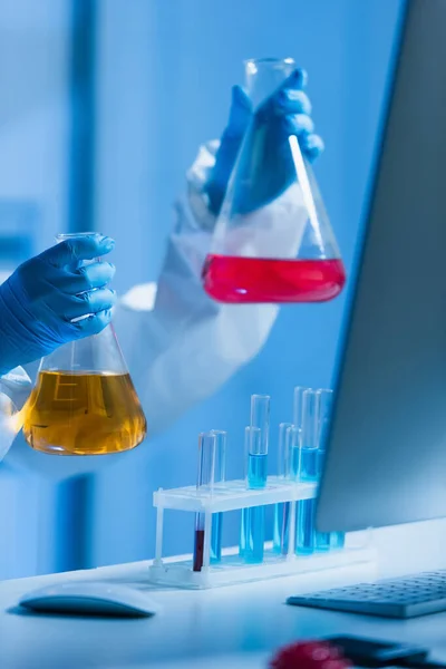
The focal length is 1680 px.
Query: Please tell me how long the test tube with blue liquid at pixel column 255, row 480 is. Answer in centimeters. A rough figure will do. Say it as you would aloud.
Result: Fifteen centimetres.
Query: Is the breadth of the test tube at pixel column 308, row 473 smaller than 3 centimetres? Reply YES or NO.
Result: YES.
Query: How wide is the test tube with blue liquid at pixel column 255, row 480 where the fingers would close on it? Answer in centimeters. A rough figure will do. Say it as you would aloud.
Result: Two centimetres.
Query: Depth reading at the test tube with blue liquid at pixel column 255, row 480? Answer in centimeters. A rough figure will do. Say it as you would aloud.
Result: One hundred forty-seven centimetres.
